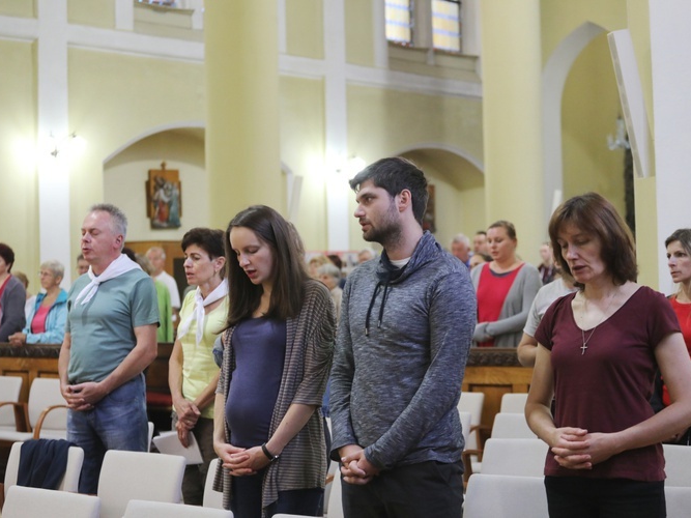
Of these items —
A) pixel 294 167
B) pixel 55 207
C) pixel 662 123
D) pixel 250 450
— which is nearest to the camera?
pixel 250 450

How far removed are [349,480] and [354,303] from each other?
1.54ft

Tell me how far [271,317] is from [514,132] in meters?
6.55

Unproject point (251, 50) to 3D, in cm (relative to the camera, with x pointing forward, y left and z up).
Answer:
(742, 70, 156)

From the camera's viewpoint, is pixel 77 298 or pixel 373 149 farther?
pixel 373 149

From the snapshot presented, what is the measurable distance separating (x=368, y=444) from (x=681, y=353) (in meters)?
0.81

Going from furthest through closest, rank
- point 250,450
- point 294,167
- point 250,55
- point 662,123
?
1. point 294,167
2. point 250,55
3. point 662,123
4. point 250,450

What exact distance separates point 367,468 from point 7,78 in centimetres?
977

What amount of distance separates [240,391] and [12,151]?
9.01 meters

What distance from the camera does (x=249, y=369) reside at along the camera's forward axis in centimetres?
302

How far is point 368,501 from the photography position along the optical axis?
2600 millimetres

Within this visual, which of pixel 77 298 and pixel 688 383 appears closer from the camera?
pixel 688 383

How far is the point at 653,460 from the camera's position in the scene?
238 cm

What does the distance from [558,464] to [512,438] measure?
1531mm

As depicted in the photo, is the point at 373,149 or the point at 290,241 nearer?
the point at 290,241

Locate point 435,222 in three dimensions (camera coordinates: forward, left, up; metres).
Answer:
(16.02, -1.45, 0.59)

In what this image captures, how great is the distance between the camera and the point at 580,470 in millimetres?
2405

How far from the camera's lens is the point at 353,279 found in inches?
109

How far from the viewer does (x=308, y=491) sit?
9.67 feet

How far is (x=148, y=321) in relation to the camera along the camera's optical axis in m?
4.06

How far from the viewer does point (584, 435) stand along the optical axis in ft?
7.76

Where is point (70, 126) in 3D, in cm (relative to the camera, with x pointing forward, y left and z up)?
(1149, 318, 153)

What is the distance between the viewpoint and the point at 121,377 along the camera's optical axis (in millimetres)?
3982
